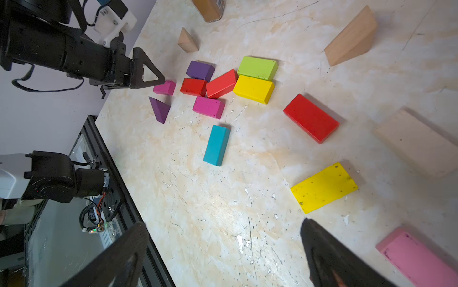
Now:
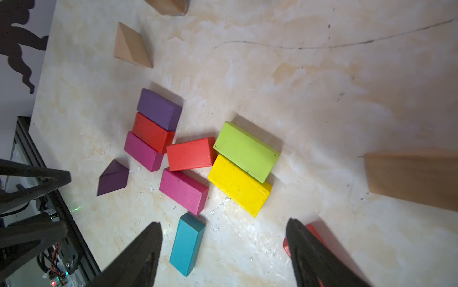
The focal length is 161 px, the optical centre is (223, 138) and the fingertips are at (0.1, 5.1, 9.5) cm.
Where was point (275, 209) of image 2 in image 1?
[277, 99]
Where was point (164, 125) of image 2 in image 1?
[203, 77]
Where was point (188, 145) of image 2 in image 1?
[220, 78]
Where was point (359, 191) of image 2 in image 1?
[325, 69]
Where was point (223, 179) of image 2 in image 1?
[243, 87]
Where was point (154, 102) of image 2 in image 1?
[197, 66]
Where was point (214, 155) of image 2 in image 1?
[237, 77]
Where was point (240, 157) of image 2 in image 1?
[253, 70]
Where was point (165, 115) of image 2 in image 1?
[204, 71]
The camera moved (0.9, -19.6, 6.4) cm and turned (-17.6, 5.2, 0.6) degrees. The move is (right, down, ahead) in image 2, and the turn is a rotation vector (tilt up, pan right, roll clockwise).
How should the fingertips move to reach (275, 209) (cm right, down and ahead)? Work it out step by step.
Match in image 1: (277, 99)
Lens distortion: small
With the camera's turn undone = (277, 99) rotated by (17.6, -5.2, -0.6) degrees = (266, 42)
Parallax in y = 42 - 209 = -167 px
Pixels from centre = 42 - 138 = -96 px
Depth = (focal length · move down - pixels from centre · move ahead) / parallax = (161 · (-19.6) - (-96) · 6.4) / (-167) = (-3155.6 - (-614.4)) / (-167) = -2541.2 / (-167) = 15.2 cm
Right of the camera ≈ 5.0 cm
Down from the camera ≈ 6.3 cm
Offset = (right, down, depth) - fingertips = (5.0, 6.3, 15.2) - (0.1, 5.1, 9.5) = (4.9, 1.2, 5.7) cm
Between the fingers? no
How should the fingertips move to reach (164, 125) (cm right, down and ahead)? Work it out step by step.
Match in image 1: (203, 77)
Lens distortion: small
With the camera's turn undone = (203, 77) rotated by (17.6, -5.2, -0.6) degrees = (181, 9)
Parallax in y = 9 - 125 = -116 px
Pixels from centre = 9 - 138 = -129 px
Depth = (focal length · move down - pixels from centre · move ahead) / parallax = (161 · (-19.6) - (-129) · 6.4) / (-116) = (-3155.6 - (-825.6)) / (-116) = -2330 / (-116) = 20.1 cm
Right of the camera = (x - centre x) · depth / focal length = (164 - 223) · 20.1 / 161 = -7.4 cm
Down from the camera = (y - centre y) · depth / focal length = (125 - 138) · 20.1 / 161 = -1.6 cm
Offset = (right, down, depth) - fingertips = (-7.4, -1.6, 20.1) - (0.1, 5.1, 9.5) = (-7.5, -6.7, 10.6) cm
Between the fingers? no
